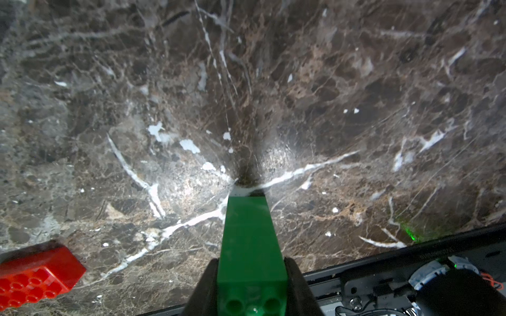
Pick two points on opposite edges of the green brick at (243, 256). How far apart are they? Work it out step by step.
Physical span ~ 3.0 cm
Edge pixels: (220, 256), (282, 256)
Span in pixels = 282 - 220 = 62 px
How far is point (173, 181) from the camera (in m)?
0.140
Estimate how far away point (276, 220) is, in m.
0.161
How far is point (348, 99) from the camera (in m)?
0.124
